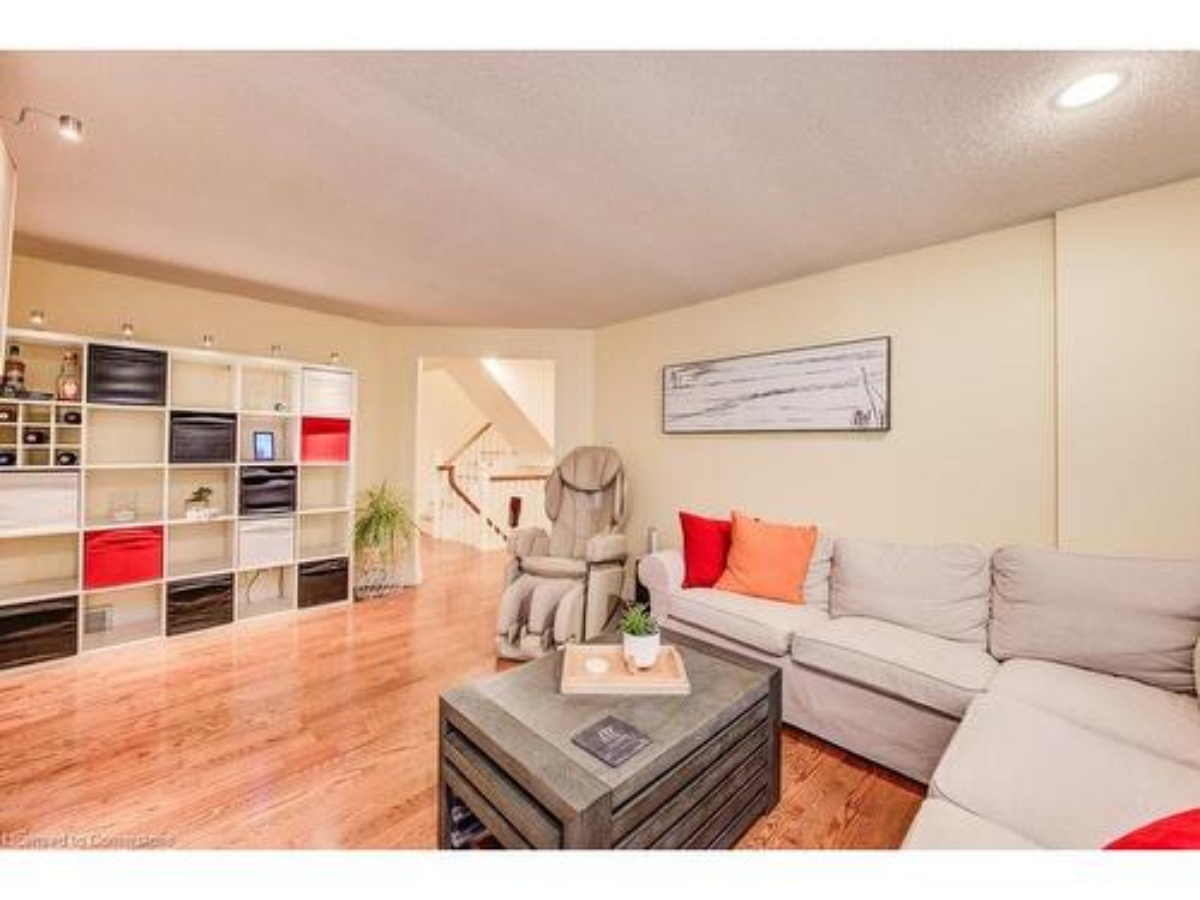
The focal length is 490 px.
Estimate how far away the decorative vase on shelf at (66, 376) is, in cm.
273.2
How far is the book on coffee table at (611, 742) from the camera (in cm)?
126.0
